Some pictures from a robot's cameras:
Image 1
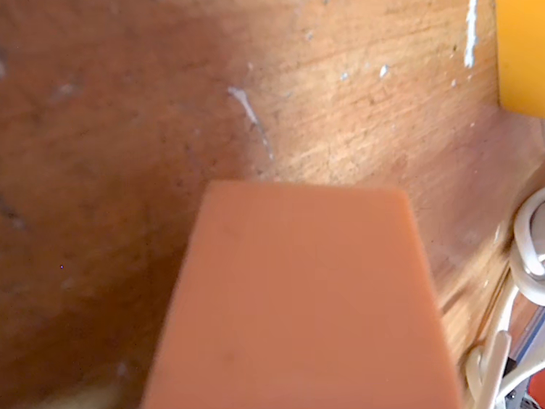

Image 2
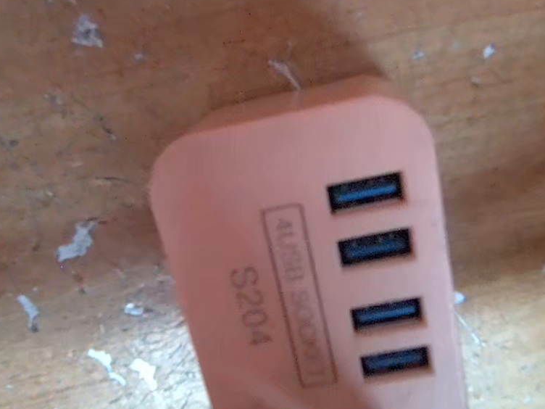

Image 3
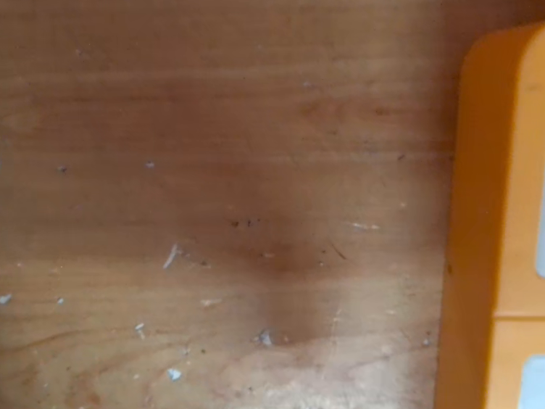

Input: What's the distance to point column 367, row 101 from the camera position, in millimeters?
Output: It's 121 millimetres away.
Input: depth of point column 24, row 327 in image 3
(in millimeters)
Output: 135 millimetres.
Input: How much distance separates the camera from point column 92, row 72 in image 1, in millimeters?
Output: I'd say 66 millimetres.
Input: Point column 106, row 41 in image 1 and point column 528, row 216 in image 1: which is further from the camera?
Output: Point column 528, row 216 in image 1 is further.
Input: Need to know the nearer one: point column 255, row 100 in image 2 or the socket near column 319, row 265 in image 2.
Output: The closer one is the socket near column 319, row 265 in image 2.
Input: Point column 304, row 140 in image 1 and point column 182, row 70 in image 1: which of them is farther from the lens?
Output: Point column 304, row 140 in image 1.
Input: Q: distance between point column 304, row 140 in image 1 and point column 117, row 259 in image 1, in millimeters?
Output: About 45 millimetres.
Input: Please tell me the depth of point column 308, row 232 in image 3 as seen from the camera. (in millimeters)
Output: It's 128 millimetres away.
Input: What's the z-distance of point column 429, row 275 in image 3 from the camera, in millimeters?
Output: Its depth is about 129 millimetres.
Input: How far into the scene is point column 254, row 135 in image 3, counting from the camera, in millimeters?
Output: About 123 millimetres.
